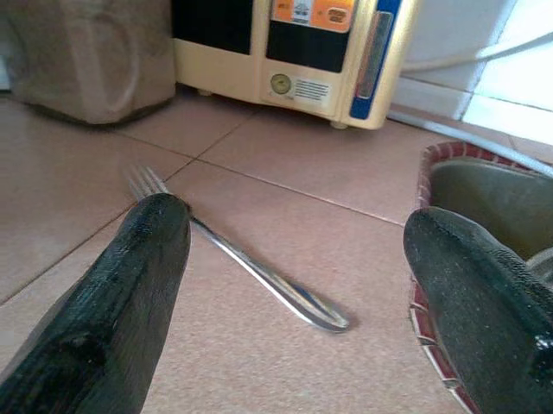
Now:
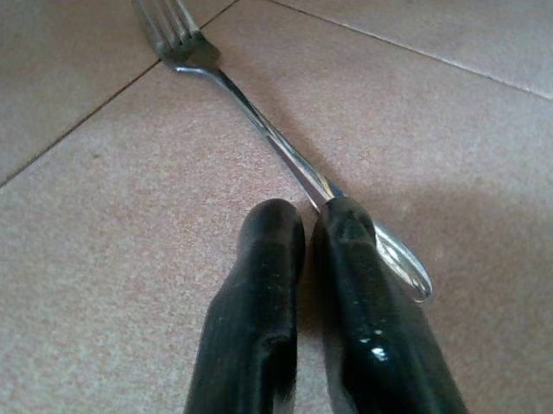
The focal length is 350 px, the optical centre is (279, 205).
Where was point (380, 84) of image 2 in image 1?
[278, 215]
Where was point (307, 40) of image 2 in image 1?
[232, 188]
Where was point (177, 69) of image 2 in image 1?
hidden
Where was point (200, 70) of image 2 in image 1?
hidden
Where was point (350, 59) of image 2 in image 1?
[260, 200]
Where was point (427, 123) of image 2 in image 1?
[306, 238]
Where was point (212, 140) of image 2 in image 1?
hidden
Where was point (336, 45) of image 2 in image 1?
[251, 191]
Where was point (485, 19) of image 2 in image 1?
[348, 172]
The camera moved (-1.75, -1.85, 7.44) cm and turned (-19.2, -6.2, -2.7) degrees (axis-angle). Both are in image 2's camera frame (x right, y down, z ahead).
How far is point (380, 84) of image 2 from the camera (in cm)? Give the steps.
In image 1: (278, 215)
Lens distortion: small
Without the rotation = (278, 215) rotated by (19.2, 6.2, 2.7) degrees = (320, 95)
Parallax in x = 320 - 380 = -60 px
Pixels from centre = 320 - 279 = 41 px
Depth = (focal length * move right - pixels from centre * move ahead) / parallax = (350 * (-1.75) - 41 * 7.44) / (-60) = (-612.5 - 305.04) / (-60) = -917.54 / (-60) = 15.3 cm
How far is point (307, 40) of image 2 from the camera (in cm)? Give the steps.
In image 1: (232, 188)
Lens distortion: small
Without the rotation = (232, 188) rotated by (19.2, 6.2, 2.7) degrees = (272, 63)
Parallax in x = 272 - 307 = -35 px
Pixels from centre = 272 - 279 = -7 px
Depth = (focal length * move right - pixels from centre * move ahead) / parallax = (350 * (-1.75) - (-7) * 7.44) / (-35) = (-612.5 - (-52.08)) / (-35) = -560.42 / (-35) = 16.0 cm
